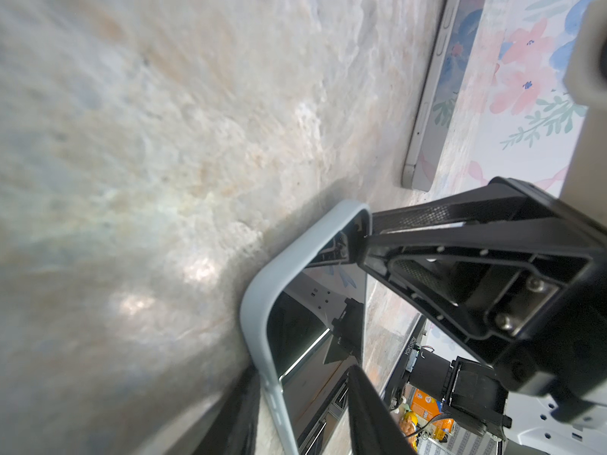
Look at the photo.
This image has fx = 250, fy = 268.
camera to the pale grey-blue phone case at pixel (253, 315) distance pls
About 76 mm

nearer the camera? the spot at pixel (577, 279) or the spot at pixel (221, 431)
The spot at pixel (221, 431)

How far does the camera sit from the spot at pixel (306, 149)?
About 89 mm

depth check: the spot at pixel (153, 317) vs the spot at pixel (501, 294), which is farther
The spot at pixel (501, 294)

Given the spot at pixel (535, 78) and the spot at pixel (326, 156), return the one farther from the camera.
The spot at pixel (535, 78)

